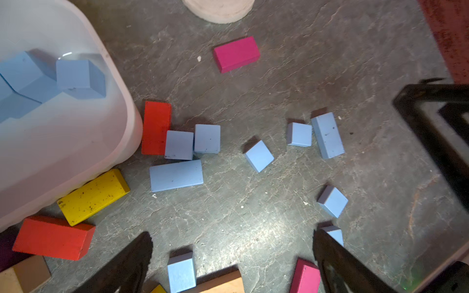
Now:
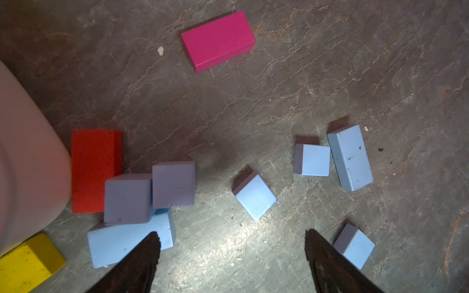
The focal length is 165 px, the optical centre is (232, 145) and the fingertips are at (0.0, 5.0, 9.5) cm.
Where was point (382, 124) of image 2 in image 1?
[351, 115]
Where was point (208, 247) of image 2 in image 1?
[225, 192]
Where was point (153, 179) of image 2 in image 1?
[195, 133]
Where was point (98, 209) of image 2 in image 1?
[158, 152]
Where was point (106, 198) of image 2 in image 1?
[167, 140]
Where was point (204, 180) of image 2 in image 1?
[224, 144]
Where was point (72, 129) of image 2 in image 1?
[146, 101]
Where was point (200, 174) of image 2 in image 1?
[221, 139]
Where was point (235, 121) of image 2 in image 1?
[246, 106]
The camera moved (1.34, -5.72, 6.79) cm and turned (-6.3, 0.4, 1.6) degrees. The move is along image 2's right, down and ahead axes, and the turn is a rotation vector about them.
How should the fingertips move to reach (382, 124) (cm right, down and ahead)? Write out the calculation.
Match in image 1: (351, 115)
Lens distortion: small
Corrected for the turn = (351, 115) rotated by (6.3, -0.4, -1.6) degrees = (351, 93)
Shift in x = 351 − 382 = -31 px
Pixels from centre = 351 − 232 = 119 px
Depth = (focal length × move right − pixels from centre × move ahead) ÷ shift = (165 × 1.34 − 119 × 6.79) ÷ (-31) = (221.1 − 808.01) ÷ (-31) = -586.91 ÷ (-31) = 18.9 cm
Right of the camera ≈ 17.2 cm
Down from the camera ≈ -2.2 cm
From the fingertips = (right, down, depth) − fingertips = (17.2, -2.2, 18.9) − (0.0, 5.0, 9.5) = (17.2, -7.2, 9.4) cm
Is that point where the fingertips would close? no
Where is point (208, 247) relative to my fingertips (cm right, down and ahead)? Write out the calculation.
Match in image 1: (225, 192)
Lens distortion: small
Corrected for the turn = (225, 192) rotated by (6.3, -0.4, -1.6) degrees = (225, 173)
Shift in y = 173 − 247 = -74 px
Pixels from centre = 173 − 145 = 28 px
Depth = (focal length × move down − pixels from centre × move ahead) ÷ shift = (165 × (-5.72) − 28 × 6.79) ÷ (-74) = (-943.8 − 190.12) ÷ (-74) = -1133.92 ÷ (-74) = 15.3 cm
Right of the camera ≈ -2.2 cm
Down from the camera ≈ 8.9 cm
From the fingertips = (right, down, depth) − fingertips = (-2.2, 8.9, 15.3) − (0.0, 5.0, 9.5) = (-2.2, 3.9, 5.8) cm
Is that point where the fingertips would close? no
